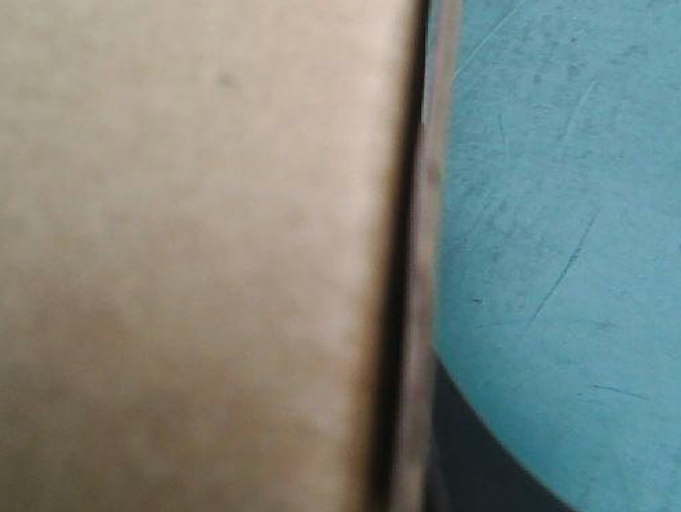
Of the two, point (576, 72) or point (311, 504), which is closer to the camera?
point (311, 504)

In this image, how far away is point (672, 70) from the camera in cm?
23.9

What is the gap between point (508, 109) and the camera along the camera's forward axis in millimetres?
247

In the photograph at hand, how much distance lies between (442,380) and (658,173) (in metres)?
0.166

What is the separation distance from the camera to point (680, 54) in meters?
0.239

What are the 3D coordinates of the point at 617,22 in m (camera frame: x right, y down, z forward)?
(0.105, -0.089, 0.245)

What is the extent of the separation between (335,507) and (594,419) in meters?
0.175

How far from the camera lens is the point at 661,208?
0.232 metres

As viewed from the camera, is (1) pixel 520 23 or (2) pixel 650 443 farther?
(1) pixel 520 23

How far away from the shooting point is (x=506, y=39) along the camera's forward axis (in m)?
0.252

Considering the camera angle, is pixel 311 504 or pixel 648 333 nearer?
pixel 311 504

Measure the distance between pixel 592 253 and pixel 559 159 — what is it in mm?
37

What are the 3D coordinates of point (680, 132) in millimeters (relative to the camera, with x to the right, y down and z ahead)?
(123, -45, 235)

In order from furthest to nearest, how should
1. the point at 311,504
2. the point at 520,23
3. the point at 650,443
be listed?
the point at 520,23 > the point at 650,443 > the point at 311,504

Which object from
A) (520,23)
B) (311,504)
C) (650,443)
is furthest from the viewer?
(520,23)

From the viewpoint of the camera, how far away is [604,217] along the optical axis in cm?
23.5

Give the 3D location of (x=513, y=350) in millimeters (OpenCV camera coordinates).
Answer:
(61, 33, 232)

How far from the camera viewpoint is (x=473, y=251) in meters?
0.240

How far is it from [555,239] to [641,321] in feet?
0.131

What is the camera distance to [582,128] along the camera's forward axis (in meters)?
0.241

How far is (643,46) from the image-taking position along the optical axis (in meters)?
0.242

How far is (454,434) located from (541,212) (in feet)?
0.539

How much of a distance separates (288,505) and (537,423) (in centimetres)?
17.2
